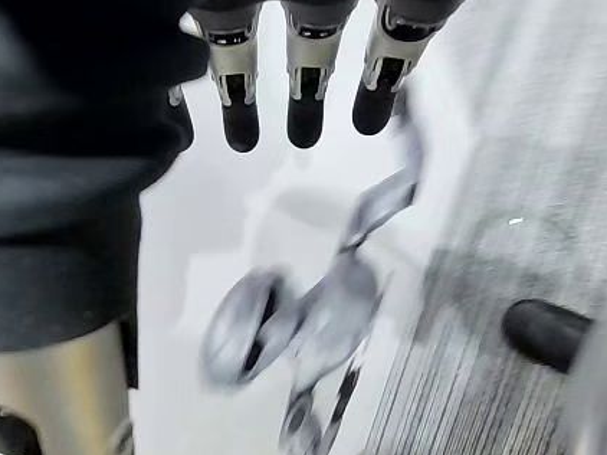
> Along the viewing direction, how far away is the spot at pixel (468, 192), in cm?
The spot at pixel (468, 192) sits about 56.2 cm away.
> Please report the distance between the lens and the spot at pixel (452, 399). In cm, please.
The depth is 54.6 cm.
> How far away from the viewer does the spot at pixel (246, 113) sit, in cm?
Maybe 14.3 cm.
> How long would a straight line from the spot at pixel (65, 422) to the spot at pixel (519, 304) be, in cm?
It comes to 54.0 cm.
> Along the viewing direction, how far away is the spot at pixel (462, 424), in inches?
Maybe 21.2 in.
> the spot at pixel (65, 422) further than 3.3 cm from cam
Yes
